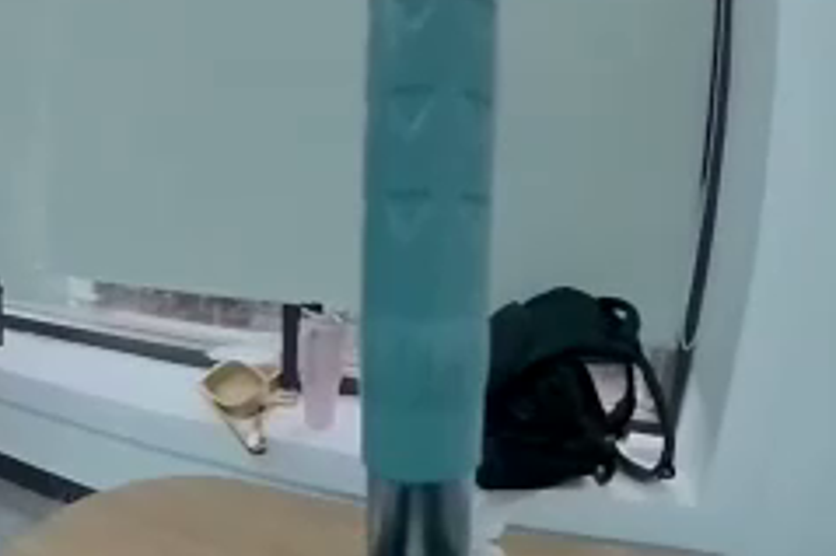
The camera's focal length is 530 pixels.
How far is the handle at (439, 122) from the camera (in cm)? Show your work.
Actual span ≈ 1.9 cm
Edge pixels: (369, 120), (491, 124)
Apparent span = √((491 - 369)² + (124 - 120)²) = 122 px
Distance = focal length · actual span / apparent span = 530 · 1.9 / 122 = 8.3 cm
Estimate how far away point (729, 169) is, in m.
0.929
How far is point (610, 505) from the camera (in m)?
0.923
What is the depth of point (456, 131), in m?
0.079
